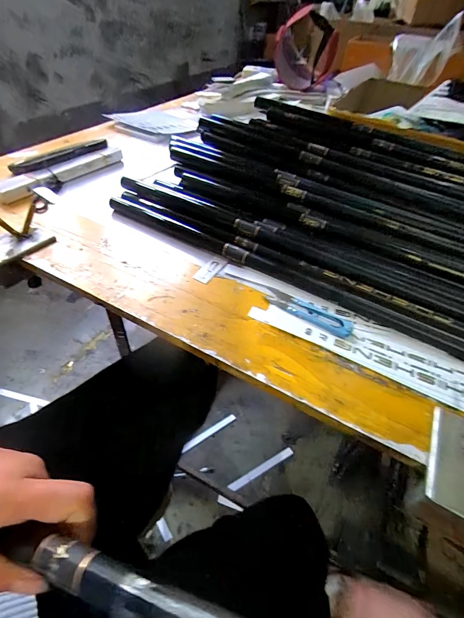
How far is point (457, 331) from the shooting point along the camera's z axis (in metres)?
0.330

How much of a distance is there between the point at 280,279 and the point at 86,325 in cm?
102.7

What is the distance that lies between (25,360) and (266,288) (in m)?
1.078

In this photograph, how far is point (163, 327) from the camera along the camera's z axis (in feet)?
1.040

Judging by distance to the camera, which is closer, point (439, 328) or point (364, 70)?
point (439, 328)

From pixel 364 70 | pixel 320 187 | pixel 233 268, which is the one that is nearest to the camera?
pixel 233 268

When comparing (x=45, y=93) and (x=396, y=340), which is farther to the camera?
(x=45, y=93)

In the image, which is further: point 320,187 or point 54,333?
point 54,333

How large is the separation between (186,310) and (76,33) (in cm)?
181.0

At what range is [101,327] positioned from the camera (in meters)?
1.176

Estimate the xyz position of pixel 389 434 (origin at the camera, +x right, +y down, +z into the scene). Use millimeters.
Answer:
(130, 104, 258)

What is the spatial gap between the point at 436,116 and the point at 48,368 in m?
1.272

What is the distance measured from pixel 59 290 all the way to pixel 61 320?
140 millimetres

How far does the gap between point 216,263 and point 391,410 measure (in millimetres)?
250

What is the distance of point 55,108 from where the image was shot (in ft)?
4.921

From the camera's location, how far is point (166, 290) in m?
0.353

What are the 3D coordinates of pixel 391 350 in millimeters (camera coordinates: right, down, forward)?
(161, 42, 320)

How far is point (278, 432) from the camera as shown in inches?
38.25

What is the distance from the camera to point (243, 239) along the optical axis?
1.330ft

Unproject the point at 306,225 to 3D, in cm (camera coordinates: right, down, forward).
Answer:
(9.9, -11.0, 42.5)

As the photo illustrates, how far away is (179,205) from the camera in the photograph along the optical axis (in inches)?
17.61

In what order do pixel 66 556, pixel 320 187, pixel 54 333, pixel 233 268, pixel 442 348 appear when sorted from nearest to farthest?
pixel 66 556 < pixel 442 348 < pixel 233 268 < pixel 320 187 < pixel 54 333

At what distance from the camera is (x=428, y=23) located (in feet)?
3.015
